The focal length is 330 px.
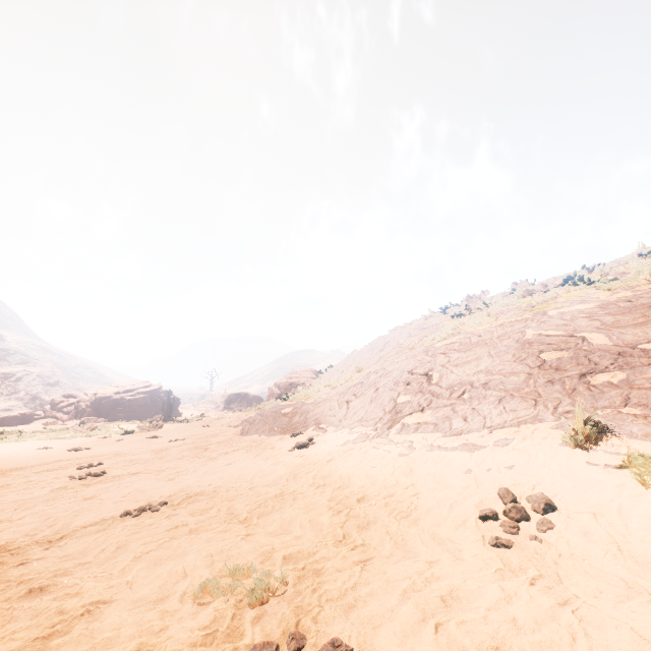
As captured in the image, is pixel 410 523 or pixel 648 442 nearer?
pixel 410 523

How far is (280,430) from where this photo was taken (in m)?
11.1

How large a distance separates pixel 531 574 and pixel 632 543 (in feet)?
2.80

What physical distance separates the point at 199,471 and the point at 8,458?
786cm

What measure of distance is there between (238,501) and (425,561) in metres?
2.99

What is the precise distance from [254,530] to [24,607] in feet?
6.22

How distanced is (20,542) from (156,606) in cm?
253

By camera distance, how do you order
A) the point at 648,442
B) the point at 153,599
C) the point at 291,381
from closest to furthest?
the point at 153,599 → the point at 648,442 → the point at 291,381

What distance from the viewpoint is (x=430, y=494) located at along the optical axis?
3.82 metres

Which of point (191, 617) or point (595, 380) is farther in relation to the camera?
point (595, 380)

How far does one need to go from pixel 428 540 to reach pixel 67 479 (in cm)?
745

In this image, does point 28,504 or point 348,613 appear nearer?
point 348,613

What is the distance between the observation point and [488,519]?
306 centimetres

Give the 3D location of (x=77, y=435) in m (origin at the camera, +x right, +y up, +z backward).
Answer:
(-13.49, -6.01, -17.73)

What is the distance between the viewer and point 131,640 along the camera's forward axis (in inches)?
78.2

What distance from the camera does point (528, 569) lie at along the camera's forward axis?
235 centimetres

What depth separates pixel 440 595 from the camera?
2205 millimetres

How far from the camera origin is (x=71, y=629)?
209cm

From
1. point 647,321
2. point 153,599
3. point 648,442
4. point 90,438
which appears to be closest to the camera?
point 153,599

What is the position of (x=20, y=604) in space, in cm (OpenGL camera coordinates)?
(-221, -203, -236)

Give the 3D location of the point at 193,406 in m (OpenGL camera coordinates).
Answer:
(-21.32, -13.09, -52.69)

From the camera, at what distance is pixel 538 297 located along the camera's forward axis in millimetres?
9750

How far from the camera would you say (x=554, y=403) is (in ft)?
16.6
